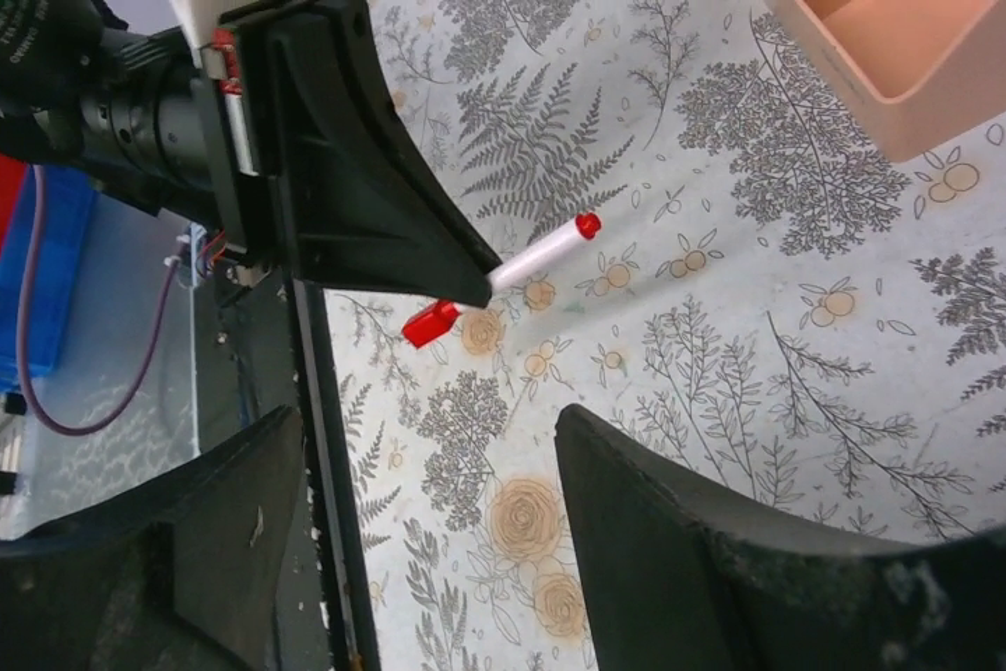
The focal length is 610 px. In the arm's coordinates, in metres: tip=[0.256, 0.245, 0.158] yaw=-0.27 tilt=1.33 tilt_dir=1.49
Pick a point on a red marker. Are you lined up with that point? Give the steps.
Red marker: pixel (432, 322)
Spot straight below the gripper: (654, 490)
Gap right in the picture ~ -0.061 m
Gap up in the picture ~ 0.069 m
Picture right, in the arm's axes = (cos(yaw), sin(yaw)) = (cos(-0.27), sin(-0.27)) = (0.964, -0.267)
Picture up, in the arm's axes = (-sin(yaw), cos(yaw)) = (0.267, 0.964)
Move = gap right * picture right + gap up * picture up = -0.061 * (0.964, -0.267) + 0.069 * (0.267, 0.964) = (-0.040, 0.083) m
New position = tip + move = (0.256, 0.245) + (-0.040, 0.083) = (0.216, 0.328) m
Distance to move = sqrt((-0.040)**2 + 0.083**2) = 0.092 m
Lined up (within 0.02 m)? 0.092 >= 0.02, so no
